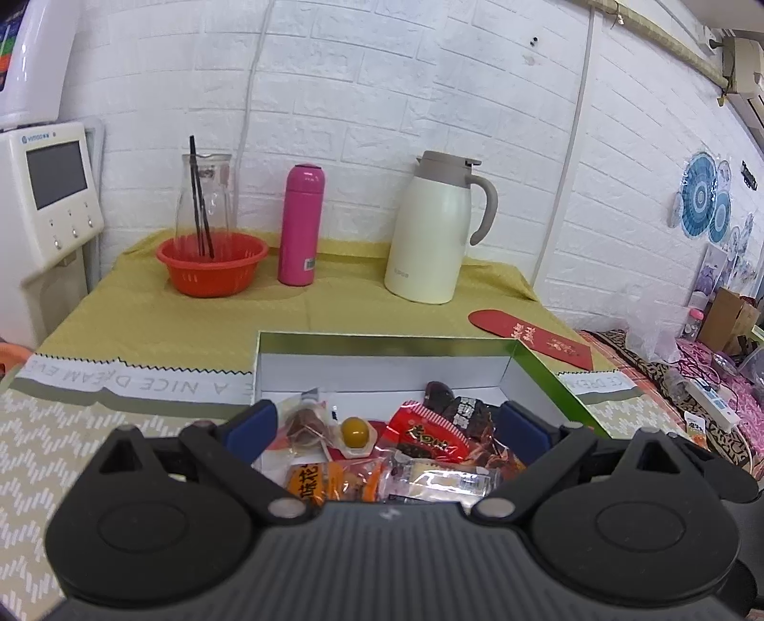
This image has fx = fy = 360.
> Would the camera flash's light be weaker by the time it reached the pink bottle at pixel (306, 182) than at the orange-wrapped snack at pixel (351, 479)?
Yes
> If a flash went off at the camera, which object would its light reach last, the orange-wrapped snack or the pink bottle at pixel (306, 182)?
The pink bottle
